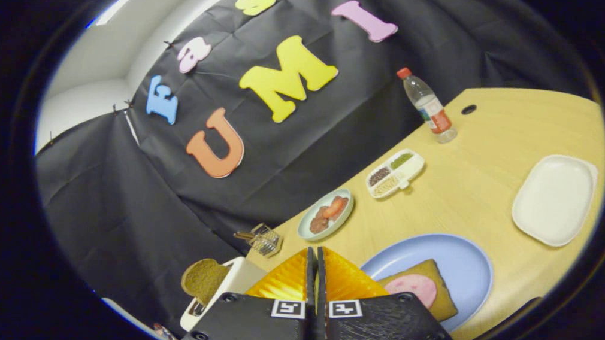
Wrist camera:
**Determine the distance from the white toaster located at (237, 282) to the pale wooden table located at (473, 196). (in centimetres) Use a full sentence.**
The Euclidean distance from the white toaster located at (237, 282) to the pale wooden table located at (473, 196) measures 39.6 centimetres.

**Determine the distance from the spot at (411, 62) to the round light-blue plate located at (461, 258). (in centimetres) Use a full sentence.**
The Euclidean distance from the spot at (411, 62) to the round light-blue plate located at (461, 258) measures 87.0 centimetres.

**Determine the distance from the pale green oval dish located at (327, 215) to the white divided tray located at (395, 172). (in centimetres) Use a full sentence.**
The Euclidean distance from the pale green oval dish located at (327, 215) to the white divided tray located at (395, 172) measures 24.3 centimetres.

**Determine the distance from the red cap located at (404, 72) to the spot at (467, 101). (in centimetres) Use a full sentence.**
The Euclidean distance from the red cap located at (404, 72) to the spot at (467, 101) measures 41.1 centimetres.

